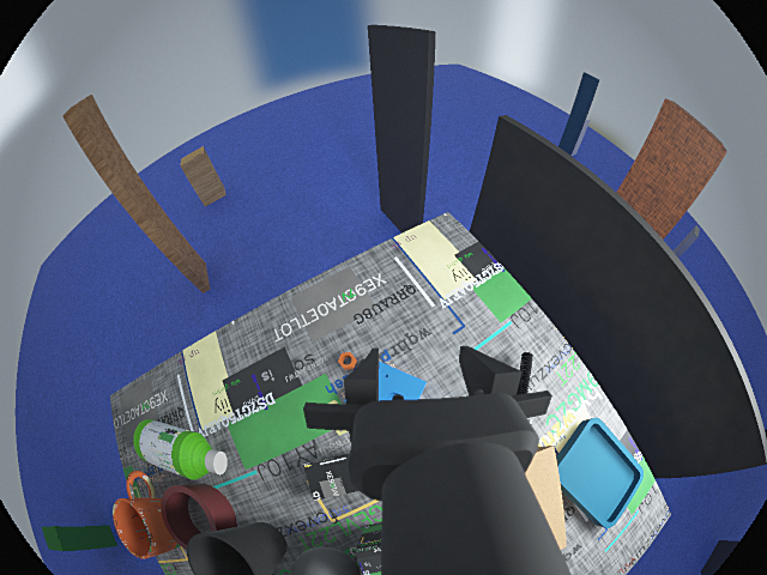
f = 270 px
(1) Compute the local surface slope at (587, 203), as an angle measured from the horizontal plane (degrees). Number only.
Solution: 90
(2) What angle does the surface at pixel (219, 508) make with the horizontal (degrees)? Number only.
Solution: 90
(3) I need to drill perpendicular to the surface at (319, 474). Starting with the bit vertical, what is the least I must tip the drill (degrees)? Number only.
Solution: 0
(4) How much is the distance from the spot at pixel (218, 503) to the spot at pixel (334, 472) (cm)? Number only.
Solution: 16.1
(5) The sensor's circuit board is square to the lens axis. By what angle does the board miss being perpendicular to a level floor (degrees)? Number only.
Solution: 59
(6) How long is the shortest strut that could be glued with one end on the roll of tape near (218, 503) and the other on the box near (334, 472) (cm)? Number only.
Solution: 12.2
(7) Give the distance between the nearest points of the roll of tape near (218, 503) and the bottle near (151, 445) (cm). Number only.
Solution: 1.0
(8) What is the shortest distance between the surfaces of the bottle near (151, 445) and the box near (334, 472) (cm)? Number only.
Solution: 10.1
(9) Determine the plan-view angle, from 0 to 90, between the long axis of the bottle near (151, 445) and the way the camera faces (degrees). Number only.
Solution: 88
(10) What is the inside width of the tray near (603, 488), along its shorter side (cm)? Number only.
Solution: 8.4
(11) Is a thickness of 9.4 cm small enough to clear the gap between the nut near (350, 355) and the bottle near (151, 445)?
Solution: Yep
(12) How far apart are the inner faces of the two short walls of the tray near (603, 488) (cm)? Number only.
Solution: 13.9
